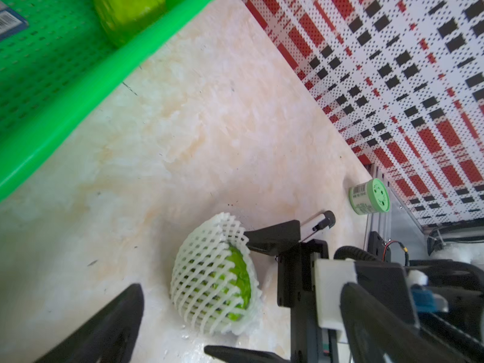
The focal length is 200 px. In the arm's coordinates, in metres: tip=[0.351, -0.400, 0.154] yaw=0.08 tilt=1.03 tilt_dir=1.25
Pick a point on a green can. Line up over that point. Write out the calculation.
Green can: at (368, 194)
Going straight down, the gripper lands at: (172, 289)
Offset right in the image ~ 0.367 m
Offset up in the image ~ 0.154 m
Image right, in the arm's axes = (cos(yaw), sin(yaw)) = (cos(0.08), sin(0.08)) = (0.997, 0.080)
Image up, in the arm's axes = (-sin(yaw), cos(yaw)) = (-0.080, 0.997)
Move = offset right * image right + offset up * image up = 0.367 * (0.997, 0.080) + 0.154 * (-0.080, 0.997) = (0.354, 0.183) m
New position = tip + move = (0.351, -0.400) + (0.354, 0.183) = (0.705, -0.217) m
Distance to move = sqrt(0.354**2 + 0.183**2) = 0.399 m
Lined up already (within 0.02 m)? 0.399 >= 0.02, so no
